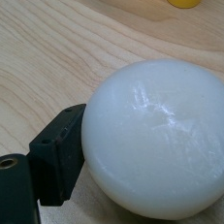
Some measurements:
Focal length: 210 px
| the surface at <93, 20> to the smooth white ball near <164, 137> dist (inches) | 4.9 |
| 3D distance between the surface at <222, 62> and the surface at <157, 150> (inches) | 3.7 |
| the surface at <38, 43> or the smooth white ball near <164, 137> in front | smooth white ball near <164, 137> |
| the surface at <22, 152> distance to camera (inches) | 4.7 |
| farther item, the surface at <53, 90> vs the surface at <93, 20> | surface at <93, 20> |
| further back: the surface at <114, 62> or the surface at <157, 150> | surface at <114, 62> |
